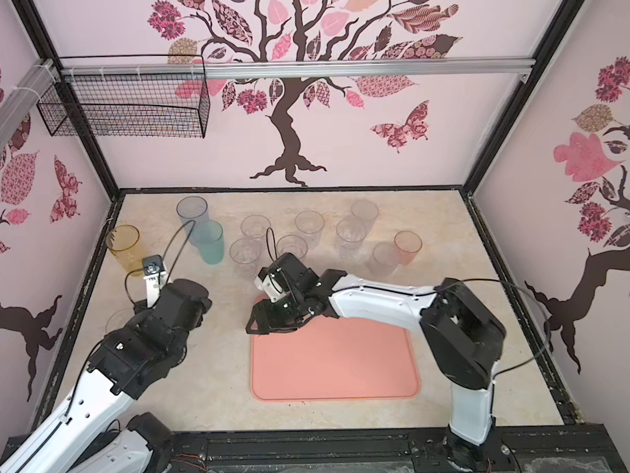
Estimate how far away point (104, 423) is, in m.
0.463
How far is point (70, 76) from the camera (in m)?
0.920
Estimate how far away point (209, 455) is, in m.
0.764
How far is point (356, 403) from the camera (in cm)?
82.3
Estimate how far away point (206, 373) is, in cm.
86.7
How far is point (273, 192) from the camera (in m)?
1.226
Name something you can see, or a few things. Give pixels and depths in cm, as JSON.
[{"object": "pale pink cup", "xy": [385, 254], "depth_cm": 98.8}, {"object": "orange-pink cup", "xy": [408, 244], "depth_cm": 100.6}, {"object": "black wire basket", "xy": [177, 105], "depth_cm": 81.5}]
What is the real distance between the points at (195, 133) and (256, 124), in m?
0.254
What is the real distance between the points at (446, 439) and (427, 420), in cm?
13.2
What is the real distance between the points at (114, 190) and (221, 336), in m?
0.631
